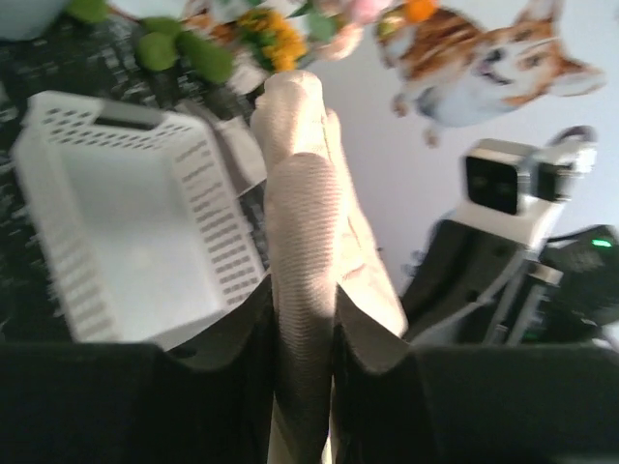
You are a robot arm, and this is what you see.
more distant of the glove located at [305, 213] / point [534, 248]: point [534, 248]
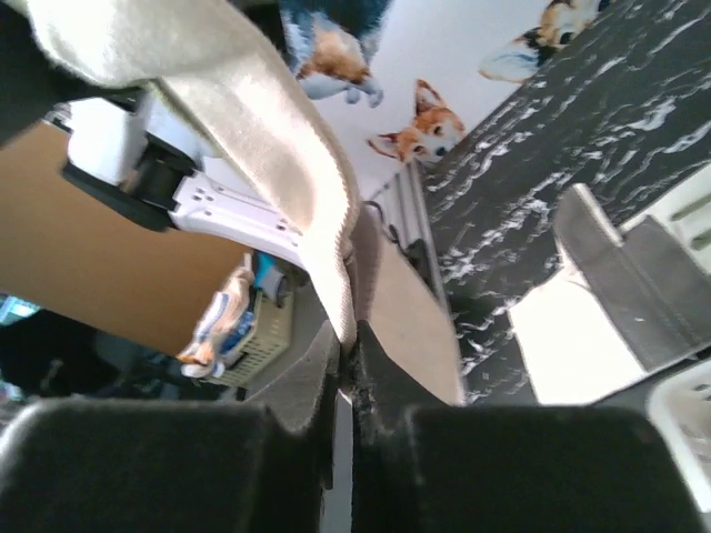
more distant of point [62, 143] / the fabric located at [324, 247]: point [62, 143]
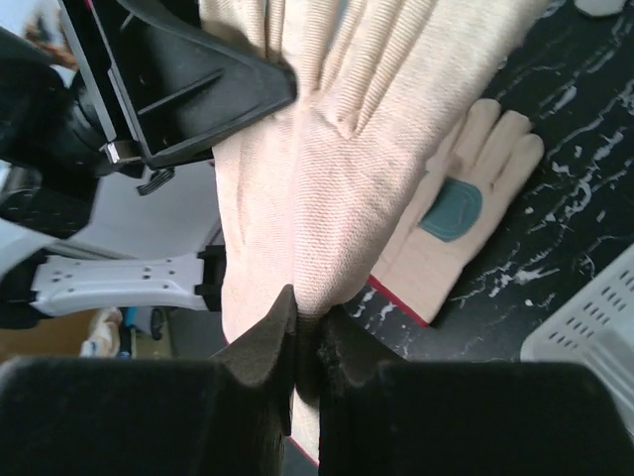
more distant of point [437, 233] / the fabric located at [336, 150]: point [437, 233]
